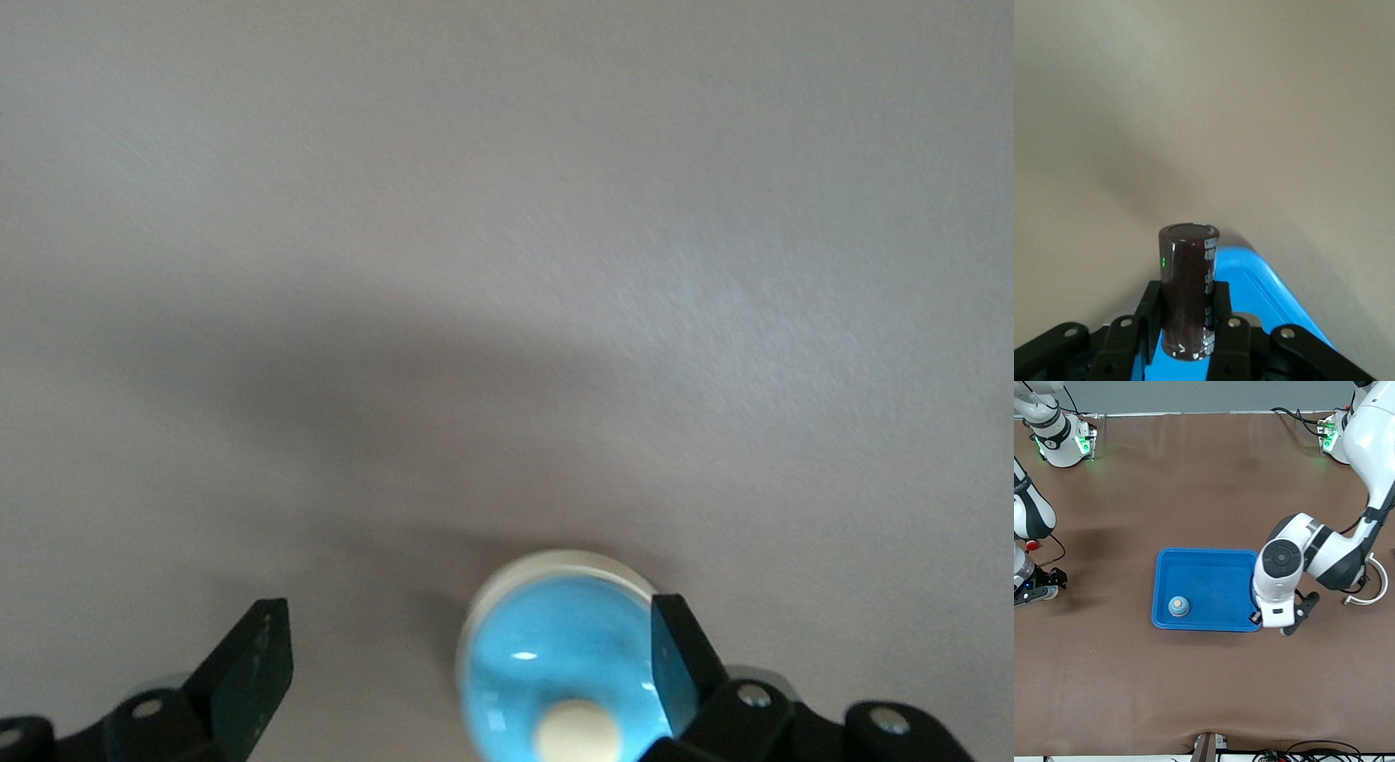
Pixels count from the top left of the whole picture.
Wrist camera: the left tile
Could you work out the distance between the bell seen at x=559, y=666 and point x=413, y=618? Roughly is fine. Write numbers in words. -> five centimetres
Between point x=961, y=270 and point x=411, y=69, what's the distance? Roughly is fine. Write numbers in words. -> sixteen centimetres
Give the depth of the bell seen at x=559, y=666 relative to the camera. Roughly is fine. Write numbers in words. -> fifteen centimetres
How far away from the viewer does point x=764, y=328 sit? Roughly is fine. Write numbers in words. -> sixteen centimetres
